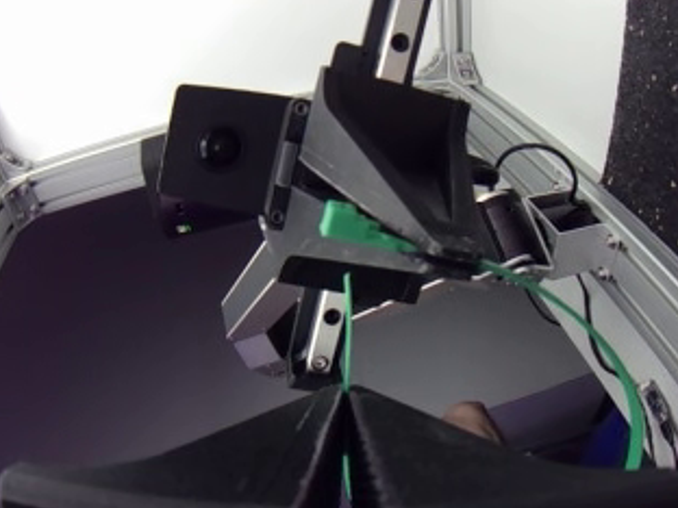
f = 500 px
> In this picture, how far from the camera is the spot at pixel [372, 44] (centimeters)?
16.1
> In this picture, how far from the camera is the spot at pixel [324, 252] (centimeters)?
12.6
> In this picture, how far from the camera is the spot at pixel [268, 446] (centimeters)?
6.2
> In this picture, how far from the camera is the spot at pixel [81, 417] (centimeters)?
142.1
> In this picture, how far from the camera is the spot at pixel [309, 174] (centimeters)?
15.7
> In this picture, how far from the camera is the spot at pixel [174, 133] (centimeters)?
17.6
